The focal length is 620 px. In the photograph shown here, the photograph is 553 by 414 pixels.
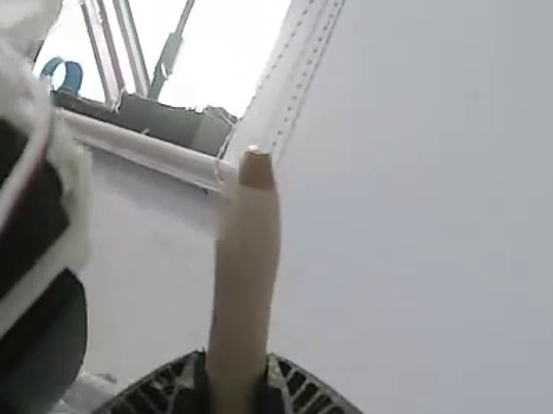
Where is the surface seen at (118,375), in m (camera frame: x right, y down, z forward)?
(-0.153, 0.164, 0.599)

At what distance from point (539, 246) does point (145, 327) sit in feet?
1.19

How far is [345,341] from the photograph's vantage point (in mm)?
484

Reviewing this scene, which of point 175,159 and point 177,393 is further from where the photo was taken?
point 175,159

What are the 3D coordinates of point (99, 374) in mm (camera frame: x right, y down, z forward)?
(-176, 166, 613)

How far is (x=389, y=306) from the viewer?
47.2cm

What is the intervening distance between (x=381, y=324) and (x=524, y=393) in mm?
112

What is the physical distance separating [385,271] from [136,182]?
0.31 m

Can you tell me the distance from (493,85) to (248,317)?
41.6cm

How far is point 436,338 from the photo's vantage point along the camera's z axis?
0.44 metres

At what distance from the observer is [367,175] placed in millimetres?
516

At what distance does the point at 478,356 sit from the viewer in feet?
1.39

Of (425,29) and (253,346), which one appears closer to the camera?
(253,346)

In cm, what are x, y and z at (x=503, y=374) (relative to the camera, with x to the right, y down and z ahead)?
(15.1, 11.1, 41.2)

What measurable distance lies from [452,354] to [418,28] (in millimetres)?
271

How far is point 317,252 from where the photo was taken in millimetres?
520

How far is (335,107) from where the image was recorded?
555 mm

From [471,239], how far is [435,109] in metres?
0.11

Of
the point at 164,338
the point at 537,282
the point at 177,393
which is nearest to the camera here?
the point at 177,393

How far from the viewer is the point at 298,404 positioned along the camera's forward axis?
0.11 meters

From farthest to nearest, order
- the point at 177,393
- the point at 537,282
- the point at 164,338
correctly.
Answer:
the point at 164,338 > the point at 537,282 > the point at 177,393

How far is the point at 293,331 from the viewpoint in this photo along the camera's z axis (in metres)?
0.51
